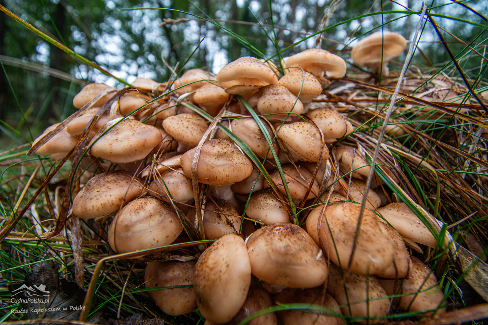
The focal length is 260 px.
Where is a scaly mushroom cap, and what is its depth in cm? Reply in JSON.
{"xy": [369, 242], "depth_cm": 12.0}
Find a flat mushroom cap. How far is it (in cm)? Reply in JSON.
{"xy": [125, 141], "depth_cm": 15.7}
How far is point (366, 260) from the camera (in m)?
0.117
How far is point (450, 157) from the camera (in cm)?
20.1
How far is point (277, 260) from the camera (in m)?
0.120
